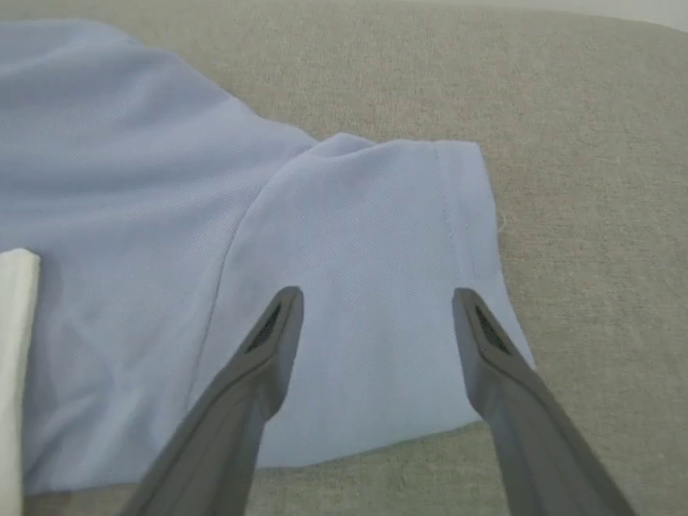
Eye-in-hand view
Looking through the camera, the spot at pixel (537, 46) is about twenty-five centimetres away.
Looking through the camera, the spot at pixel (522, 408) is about seven centimetres away.
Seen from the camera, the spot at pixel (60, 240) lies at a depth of seventeen centimetres.
